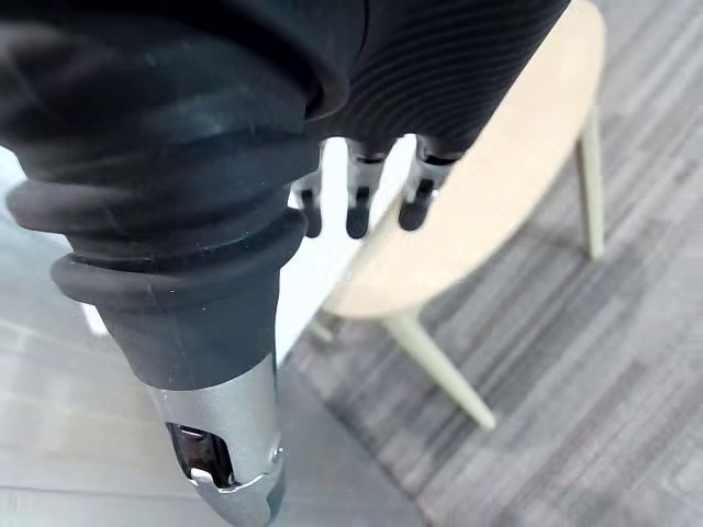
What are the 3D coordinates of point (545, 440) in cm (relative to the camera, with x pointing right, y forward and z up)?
(30.8, 50.7, -25.2)

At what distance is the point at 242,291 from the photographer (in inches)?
2.37

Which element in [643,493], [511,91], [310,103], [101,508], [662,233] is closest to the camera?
[310,103]

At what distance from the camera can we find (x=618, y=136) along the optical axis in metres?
0.658

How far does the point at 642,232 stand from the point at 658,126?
238 millimetres

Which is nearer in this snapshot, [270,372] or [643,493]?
[270,372]

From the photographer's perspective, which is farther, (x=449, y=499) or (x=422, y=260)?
(x=449, y=499)

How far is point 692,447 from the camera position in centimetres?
41.3

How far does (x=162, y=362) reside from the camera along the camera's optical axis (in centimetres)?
6.3

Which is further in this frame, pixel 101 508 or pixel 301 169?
pixel 101 508

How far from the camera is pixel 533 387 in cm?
54.9

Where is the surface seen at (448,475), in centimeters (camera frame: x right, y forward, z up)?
(17.7, 55.9, -33.7)

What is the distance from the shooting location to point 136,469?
10.21 inches

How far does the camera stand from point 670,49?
2.216 ft

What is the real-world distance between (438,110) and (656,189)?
72.2cm

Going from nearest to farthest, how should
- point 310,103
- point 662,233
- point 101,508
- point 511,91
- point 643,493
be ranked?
point 310,103
point 101,508
point 511,91
point 643,493
point 662,233

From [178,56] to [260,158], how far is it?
17 millimetres

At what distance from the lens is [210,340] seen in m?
0.062

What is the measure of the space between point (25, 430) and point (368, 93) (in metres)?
0.311

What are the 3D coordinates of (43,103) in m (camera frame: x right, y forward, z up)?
(-0.037, 0.040, 0.021)

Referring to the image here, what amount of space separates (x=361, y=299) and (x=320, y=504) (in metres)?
0.258

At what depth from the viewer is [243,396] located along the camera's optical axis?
71 millimetres

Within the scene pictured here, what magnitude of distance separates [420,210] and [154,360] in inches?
4.77
